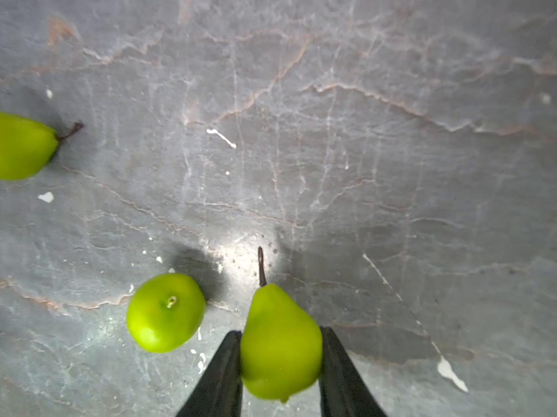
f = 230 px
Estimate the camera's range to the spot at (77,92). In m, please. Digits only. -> 0.119
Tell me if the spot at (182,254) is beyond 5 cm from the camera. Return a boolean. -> True
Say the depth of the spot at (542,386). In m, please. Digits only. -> 0.089
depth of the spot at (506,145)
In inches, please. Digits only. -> 3.1
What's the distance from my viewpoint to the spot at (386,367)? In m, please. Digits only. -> 0.103
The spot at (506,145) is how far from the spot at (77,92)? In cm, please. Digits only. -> 18.8
